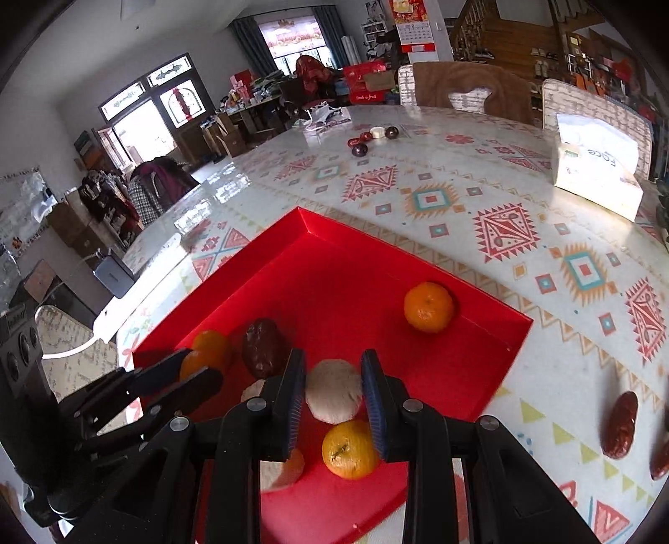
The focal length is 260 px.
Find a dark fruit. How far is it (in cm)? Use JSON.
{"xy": [261, 347], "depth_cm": 16.7}
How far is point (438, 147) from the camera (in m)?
0.342
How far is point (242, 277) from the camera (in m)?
0.248
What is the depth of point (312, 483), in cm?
12.1
